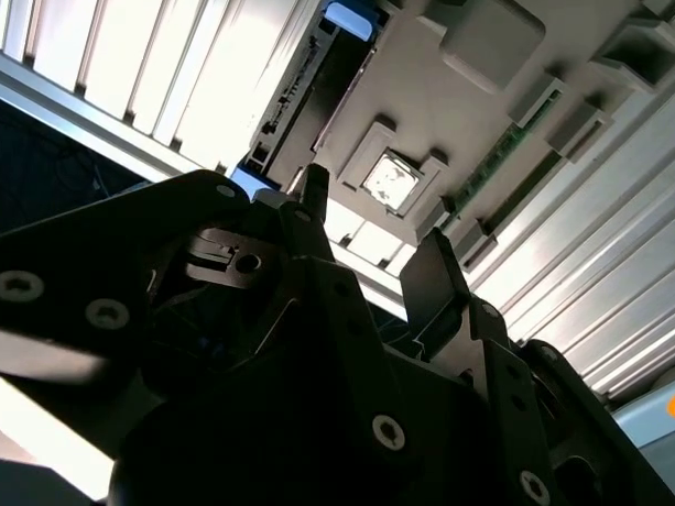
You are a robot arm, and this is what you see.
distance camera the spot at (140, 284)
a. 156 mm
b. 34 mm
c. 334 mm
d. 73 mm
d
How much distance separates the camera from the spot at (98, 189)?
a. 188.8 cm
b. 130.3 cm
b
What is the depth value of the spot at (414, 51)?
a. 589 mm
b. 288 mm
b
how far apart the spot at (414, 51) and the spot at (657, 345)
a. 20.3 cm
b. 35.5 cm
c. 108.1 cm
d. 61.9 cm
b
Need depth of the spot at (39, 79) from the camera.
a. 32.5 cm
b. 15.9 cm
a
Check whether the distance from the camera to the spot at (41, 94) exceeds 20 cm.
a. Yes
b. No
a
